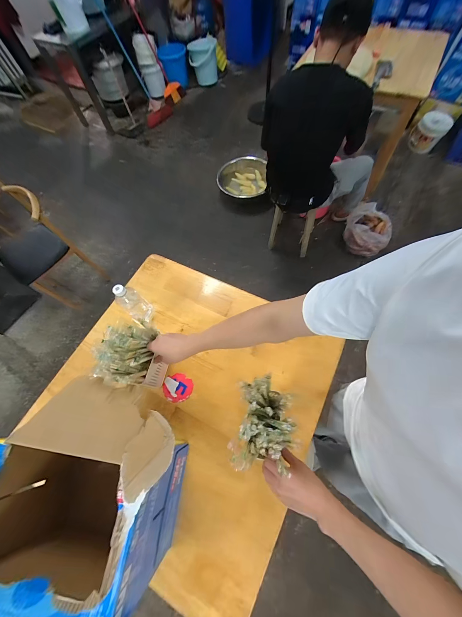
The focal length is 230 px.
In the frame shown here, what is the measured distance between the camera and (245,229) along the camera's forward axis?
183.4cm

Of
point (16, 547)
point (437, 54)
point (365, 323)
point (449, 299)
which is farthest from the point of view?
point (437, 54)

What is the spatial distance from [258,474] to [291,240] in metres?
1.425

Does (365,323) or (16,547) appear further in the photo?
(16,547)

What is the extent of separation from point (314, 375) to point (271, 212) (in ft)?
4.369

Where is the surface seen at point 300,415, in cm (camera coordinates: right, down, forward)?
(19.3, 29.8, 65.0)

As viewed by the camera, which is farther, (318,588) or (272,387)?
(318,588)

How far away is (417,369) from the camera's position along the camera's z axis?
9.41 inches

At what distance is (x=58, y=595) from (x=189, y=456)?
31.4 cm

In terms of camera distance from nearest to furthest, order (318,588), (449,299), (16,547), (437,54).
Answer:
(449,299) < (16,547) < (318,588) < (437,54)

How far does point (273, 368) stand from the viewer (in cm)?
70.4

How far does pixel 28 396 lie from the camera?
140.3 centimetres

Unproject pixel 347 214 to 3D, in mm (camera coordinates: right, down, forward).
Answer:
(835, -672, 1664)

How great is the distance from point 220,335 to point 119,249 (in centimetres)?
184.9

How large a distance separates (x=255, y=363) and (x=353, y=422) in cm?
28.5

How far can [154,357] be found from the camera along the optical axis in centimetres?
63.1

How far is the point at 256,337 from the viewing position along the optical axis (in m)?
0.447

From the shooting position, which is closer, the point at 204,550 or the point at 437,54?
the point at 204,550

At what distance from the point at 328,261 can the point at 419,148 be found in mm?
1279

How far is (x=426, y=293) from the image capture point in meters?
0.207

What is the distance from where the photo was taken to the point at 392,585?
31.8 centimetres

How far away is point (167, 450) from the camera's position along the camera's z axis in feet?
1.297

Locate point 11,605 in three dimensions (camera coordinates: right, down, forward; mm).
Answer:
(-321, 435, 341)
